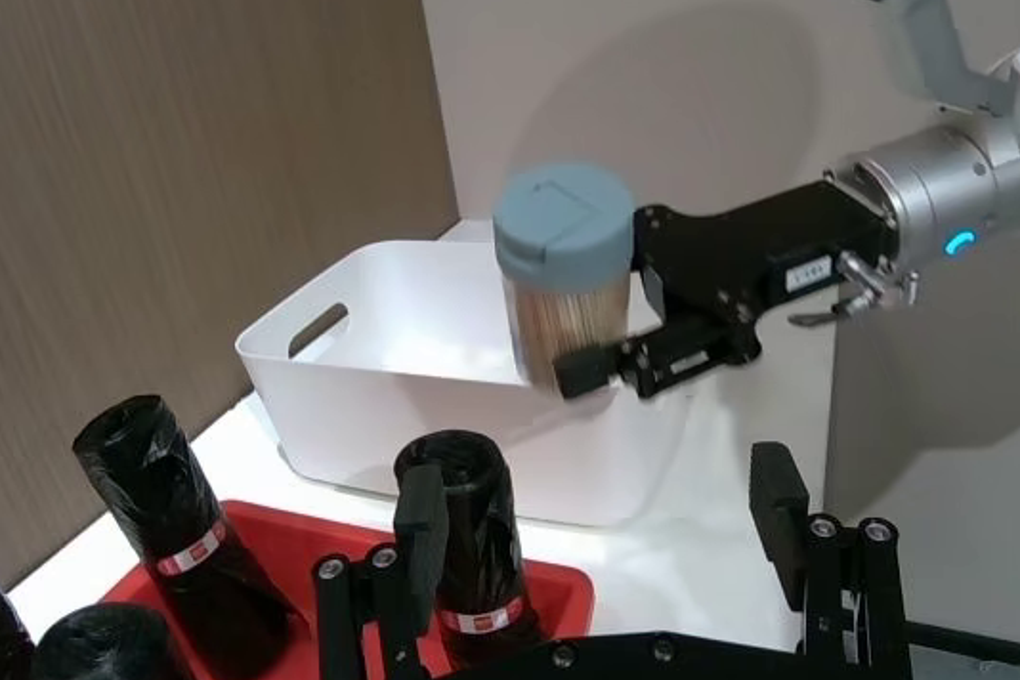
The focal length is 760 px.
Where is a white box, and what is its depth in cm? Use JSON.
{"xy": [337, 415], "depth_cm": 50.7}
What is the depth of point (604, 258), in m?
0.282
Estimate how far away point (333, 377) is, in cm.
48.7
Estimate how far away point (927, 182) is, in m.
0.313
